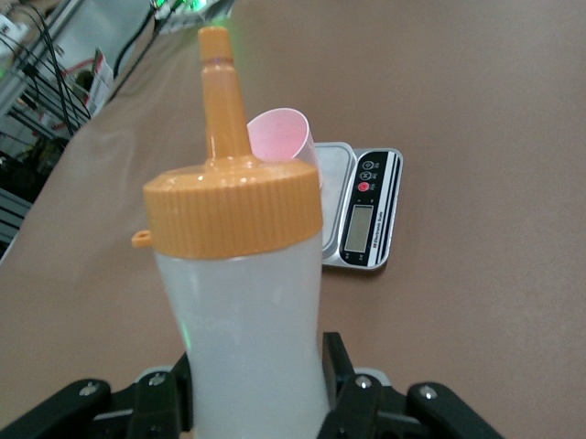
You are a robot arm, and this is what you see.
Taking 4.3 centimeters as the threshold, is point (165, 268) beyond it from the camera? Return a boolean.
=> true
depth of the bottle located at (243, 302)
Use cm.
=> 9.0 centimeters
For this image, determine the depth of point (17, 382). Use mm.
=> 477 millimeters
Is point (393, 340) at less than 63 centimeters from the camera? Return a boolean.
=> true
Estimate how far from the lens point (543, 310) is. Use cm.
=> 29.5 centimeters
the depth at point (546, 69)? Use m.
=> 0.397 meters
